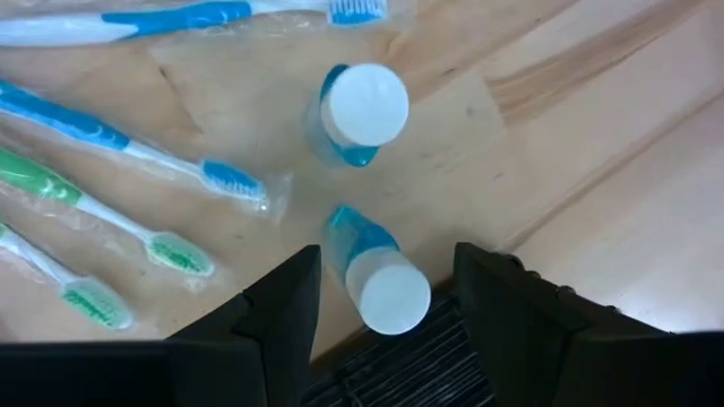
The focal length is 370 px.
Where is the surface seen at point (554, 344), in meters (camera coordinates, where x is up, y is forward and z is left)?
(-0.025, 0.063, -0.034)

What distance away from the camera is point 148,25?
0.529 feet

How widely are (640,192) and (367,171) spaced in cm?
17.8

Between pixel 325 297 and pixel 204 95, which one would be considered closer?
pixel 204 95

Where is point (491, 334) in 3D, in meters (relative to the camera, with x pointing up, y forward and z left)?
(-0.031, 0.085, -0.031)

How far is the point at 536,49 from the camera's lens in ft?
0.680

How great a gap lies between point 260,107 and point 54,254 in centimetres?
12.0

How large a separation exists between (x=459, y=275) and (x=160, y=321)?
0.517 ft

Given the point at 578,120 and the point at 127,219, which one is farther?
the point at 578,120

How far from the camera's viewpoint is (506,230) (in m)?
0.215

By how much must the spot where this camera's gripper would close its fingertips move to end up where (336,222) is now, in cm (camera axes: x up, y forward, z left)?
(0.7, 7.7, 2.2)

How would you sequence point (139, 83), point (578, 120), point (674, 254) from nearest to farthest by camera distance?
point (139, 83)
point (578, 120)
point (674, 254)

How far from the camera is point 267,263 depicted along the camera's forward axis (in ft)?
0.627

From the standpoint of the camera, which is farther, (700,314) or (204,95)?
(700,314)

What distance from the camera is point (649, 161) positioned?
0.230 meters

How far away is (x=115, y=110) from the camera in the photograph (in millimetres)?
169

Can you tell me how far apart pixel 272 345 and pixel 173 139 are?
0.145 m

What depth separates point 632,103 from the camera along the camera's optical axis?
0.735ft

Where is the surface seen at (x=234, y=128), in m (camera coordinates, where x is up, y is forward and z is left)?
(0.035, 0.180, 0.061)

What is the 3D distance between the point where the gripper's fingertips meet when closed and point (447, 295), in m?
0.106

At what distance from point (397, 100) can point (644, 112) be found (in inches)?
8.19

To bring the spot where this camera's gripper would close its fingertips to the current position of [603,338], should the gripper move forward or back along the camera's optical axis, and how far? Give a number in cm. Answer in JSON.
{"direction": "back", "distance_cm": 5.2}

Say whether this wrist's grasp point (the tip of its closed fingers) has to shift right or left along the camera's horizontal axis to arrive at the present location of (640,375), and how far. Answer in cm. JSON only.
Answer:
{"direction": "right", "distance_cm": 2.6}

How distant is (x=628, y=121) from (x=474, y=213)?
11.5 centimetres

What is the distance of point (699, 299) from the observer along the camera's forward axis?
9.86 inches

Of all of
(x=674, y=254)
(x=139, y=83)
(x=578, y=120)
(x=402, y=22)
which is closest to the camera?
(x=139, y=83)

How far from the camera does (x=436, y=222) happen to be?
20.6cm
